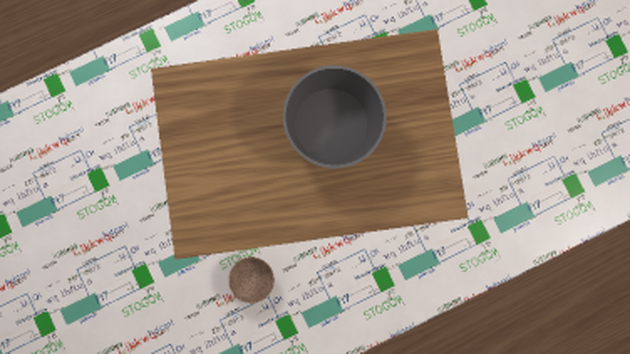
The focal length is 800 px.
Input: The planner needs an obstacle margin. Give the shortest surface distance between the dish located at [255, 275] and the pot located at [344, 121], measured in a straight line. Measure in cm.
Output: 16
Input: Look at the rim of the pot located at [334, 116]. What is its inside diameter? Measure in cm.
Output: 14
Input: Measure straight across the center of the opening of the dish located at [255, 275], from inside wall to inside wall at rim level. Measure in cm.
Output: 6
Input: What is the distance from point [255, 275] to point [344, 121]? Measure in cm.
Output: 27
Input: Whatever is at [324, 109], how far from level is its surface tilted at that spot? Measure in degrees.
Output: 0
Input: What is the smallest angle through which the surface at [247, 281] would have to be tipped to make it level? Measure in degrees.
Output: 1
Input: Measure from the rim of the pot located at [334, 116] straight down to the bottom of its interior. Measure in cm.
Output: 8
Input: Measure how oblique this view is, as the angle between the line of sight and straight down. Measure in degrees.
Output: 5
